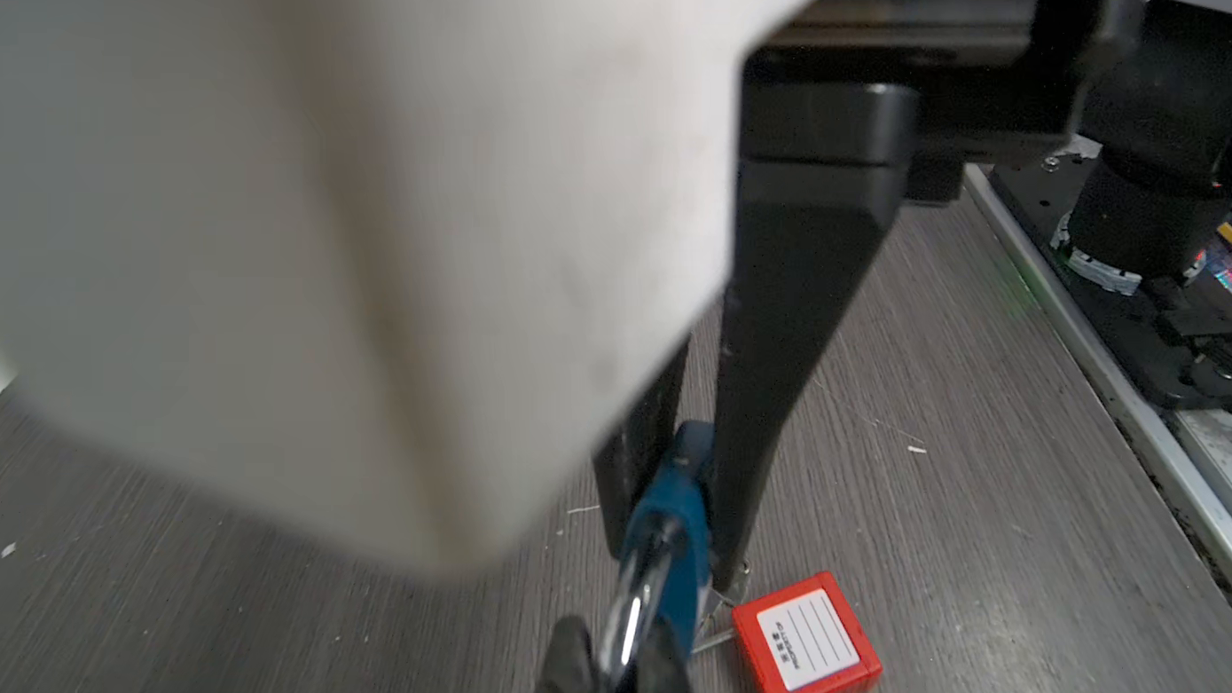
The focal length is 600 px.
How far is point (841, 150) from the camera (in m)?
0.08
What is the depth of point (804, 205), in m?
0.08
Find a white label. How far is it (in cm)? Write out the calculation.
Location: (802, 628)
Edges: (771, 653), (842, 623)
Apparent span = √((842 − 771)² + (653 − 623)²) = 77 px
True span ≈ 3.0 cm
Depth = focal length × true span ÷ apparent span = 600 × 3.0 ÷ 77 = 23.4 cm
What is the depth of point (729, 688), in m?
0.24
